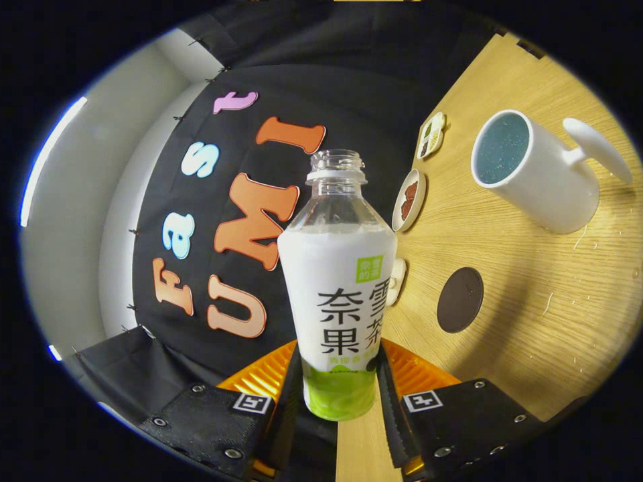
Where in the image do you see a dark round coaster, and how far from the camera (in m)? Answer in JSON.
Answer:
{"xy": [460, 300], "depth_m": 0.200}

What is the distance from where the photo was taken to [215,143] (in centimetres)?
86.4

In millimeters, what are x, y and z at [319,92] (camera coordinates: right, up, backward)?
(-30, 796, -798)

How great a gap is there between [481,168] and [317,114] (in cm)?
89.1

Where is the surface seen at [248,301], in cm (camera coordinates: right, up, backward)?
(-29.0, -26.7, -79.4)

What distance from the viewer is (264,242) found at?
0.779m

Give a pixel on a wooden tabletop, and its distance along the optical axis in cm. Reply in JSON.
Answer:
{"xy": [508, 281], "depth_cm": 13.6}

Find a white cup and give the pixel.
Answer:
[534,171]

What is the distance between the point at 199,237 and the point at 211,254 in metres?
0.109

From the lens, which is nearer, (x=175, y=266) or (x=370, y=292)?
(x=370, y=292)

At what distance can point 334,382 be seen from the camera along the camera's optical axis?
100 mm

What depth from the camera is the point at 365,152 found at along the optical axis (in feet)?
2.459

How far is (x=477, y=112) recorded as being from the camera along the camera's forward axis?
9.89 inches

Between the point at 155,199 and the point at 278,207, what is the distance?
802mm

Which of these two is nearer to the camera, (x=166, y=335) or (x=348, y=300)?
(x=348, y=300)

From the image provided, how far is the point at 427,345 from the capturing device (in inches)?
8.89

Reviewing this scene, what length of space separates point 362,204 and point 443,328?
0.215m

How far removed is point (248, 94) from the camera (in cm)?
86.7

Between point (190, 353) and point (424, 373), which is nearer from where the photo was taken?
point (424, 373)

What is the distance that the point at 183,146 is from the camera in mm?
917
